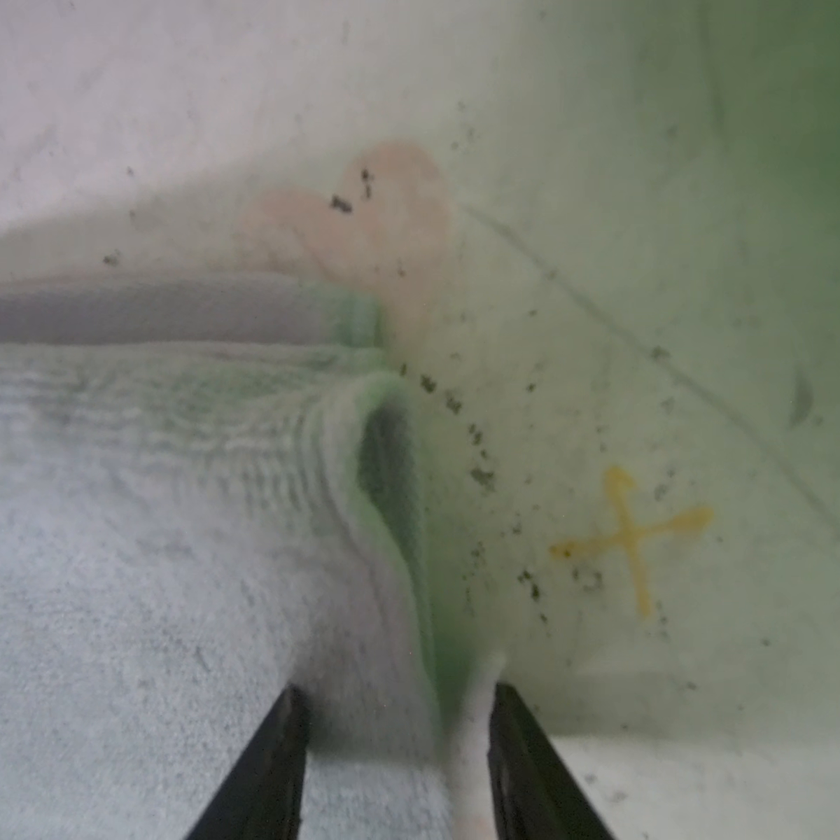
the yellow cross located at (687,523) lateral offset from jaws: right 2 inches
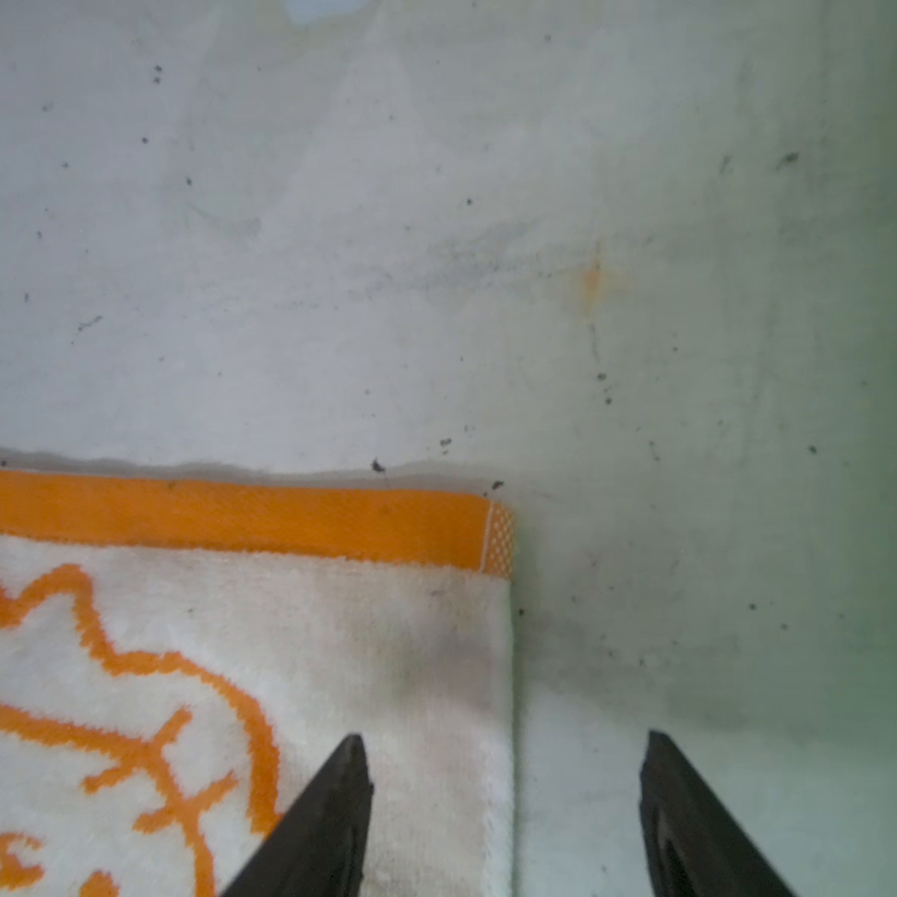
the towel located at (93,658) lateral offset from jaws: left 4 inches
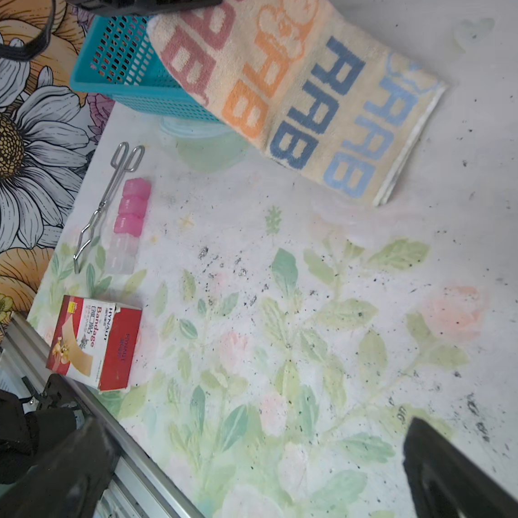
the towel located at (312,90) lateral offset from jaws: right 2 inches
